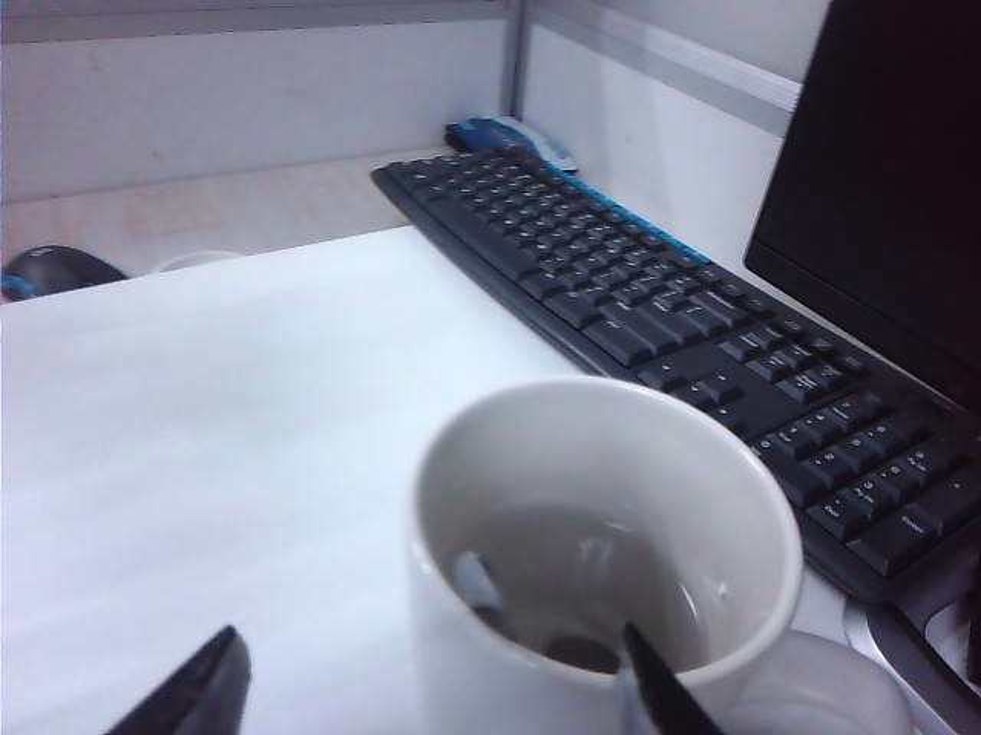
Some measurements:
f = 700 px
how far from the cup are the gripper tips right now
Measure in meters. Tell me briefly.
Answer:
The cup sits 0.105 meters from the gripper's fingertips.
State whether the black keyboard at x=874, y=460 appears left or right of the gripper. Use a full sentence.
Answer:
To grasp the black keyboard, the jaws have to slide right.
Tell me how far into the scene the black keyboard sits, measured from the camera. Measure in meters. Use a full sentence.
Answer:
From the look of it, the black keyboard is 0.303 meters from the camera.
